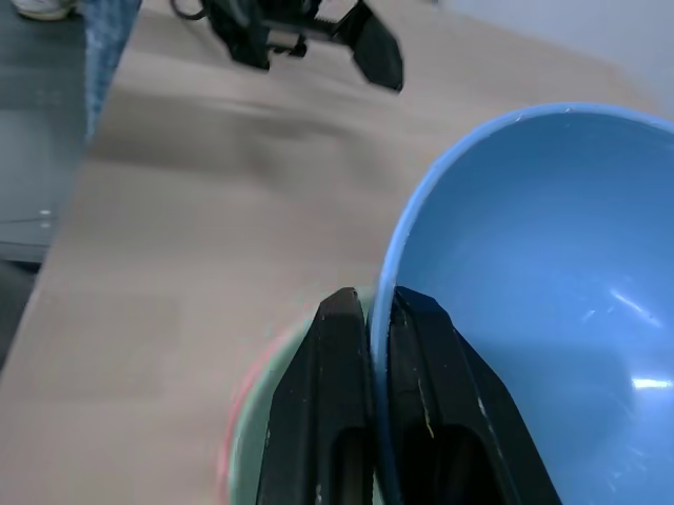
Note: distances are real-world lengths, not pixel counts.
distance from pixel <370, 47> to pixel <597, 122> is roughly 0.194 metres
The real-world distance between pixel <207, 106> and pixel <579, 234> is approximately 0.290 metres.
The camera sees pixel <359, 27> at a depth of 0.262 metres.
Pixel <207, 106> lies at roughly 0.332 metres from the camera.
